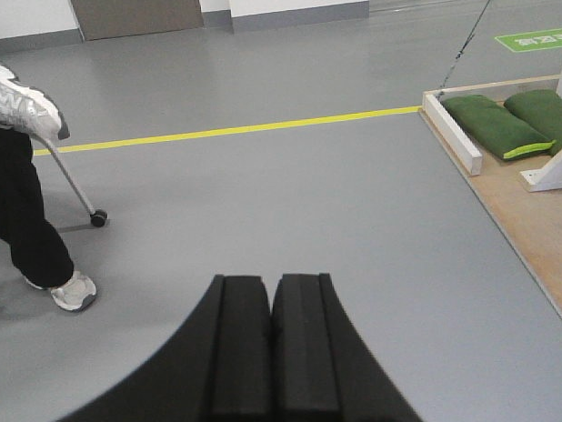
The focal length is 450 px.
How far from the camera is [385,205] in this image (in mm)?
1542

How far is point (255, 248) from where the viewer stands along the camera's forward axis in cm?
144.5

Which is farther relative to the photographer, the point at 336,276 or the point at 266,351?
the point at 336,276

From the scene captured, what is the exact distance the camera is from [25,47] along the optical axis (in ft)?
11.321

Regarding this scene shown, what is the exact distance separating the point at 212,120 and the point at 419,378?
155.0cm

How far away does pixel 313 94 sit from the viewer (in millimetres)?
2295

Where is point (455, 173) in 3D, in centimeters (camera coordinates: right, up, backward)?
(62.7, 13.7, -164.1)

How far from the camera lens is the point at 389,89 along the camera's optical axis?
2.241 meters

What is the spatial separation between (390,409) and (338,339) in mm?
21

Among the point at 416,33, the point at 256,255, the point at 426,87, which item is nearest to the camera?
the point at 256,255

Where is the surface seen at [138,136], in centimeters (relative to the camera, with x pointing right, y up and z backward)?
(-68.2, 35.6, -213.8)

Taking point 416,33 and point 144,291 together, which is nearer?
point 144,291

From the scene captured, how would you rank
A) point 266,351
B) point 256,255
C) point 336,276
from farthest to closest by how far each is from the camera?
1. point 256,255
2. point 336,276
3. point 266,351

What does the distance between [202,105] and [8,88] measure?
1.311 m

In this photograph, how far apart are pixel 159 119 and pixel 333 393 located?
7.582 ft

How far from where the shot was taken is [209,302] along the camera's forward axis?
119 millimetres

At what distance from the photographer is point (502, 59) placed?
239.8 centimetres

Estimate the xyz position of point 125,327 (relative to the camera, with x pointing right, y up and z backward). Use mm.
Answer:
(-427, -321, -1255)

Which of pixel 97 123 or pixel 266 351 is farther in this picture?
pixel 97 123

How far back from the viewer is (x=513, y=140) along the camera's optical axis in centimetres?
159.6

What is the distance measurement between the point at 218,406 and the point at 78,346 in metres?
1.294

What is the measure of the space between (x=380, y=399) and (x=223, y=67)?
110.91 inches

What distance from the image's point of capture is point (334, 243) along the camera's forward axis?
4.679ft
